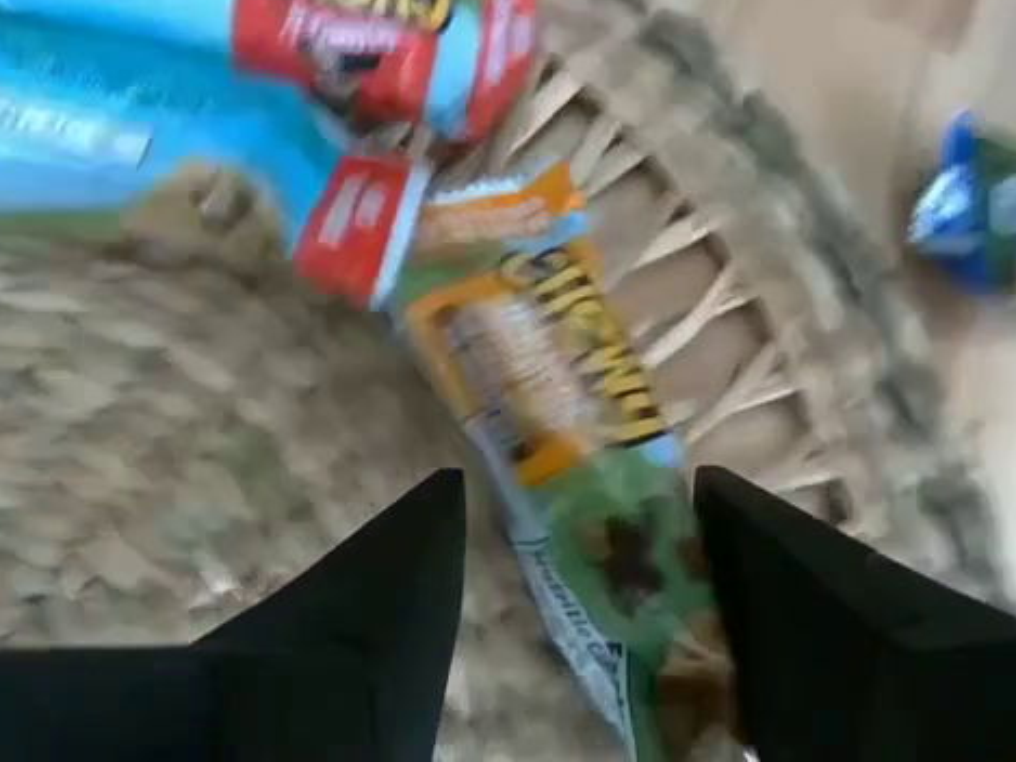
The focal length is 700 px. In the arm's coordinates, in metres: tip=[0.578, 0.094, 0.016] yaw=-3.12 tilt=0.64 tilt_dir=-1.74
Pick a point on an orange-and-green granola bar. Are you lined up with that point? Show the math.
Orange-and-green granola bar: pixel (553, 416)
Going straight down, the gripper lands at: (584, 492)
Gap right in the picture ~ -0.008 m
Gap up in the picture ~ 0.008 m
Picture right, in the arm's axes = (cos(yaw), sin(yaw)) = (cos(-3.12), sin(-3.12)) = (-1.000, -0.022)
Picture up, in the arm's axes = (-sin(yaw), cos(yaw)) = (0.022, -1.000)
Move = gap right * picture right + gap up * picture up = -0.008 * (-1.000, -0.022) + 0.008 * (0.022, -1.000) = (0.008, -0.008) m
New position = tip + move = (0.578, 0.094) + (0.008, -0.008) = (0.586, 0.086) m
Length of the move = sqrt(0.008**2 + (-0.008)**2) = 0.011 m
Lined up (within 0.02 m)? 0.011 < 0.02, so yes
